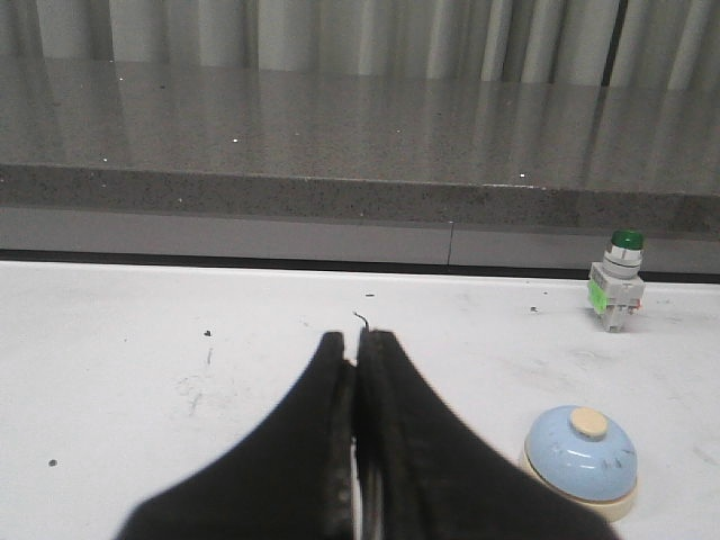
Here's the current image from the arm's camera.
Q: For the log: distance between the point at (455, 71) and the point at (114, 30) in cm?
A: 65 centimeters.
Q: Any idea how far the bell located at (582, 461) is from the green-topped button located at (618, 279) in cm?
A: 20 centimeters.
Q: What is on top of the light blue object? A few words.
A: A small beige knob
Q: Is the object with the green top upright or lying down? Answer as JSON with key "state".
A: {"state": "upright"}
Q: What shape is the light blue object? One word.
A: Dome
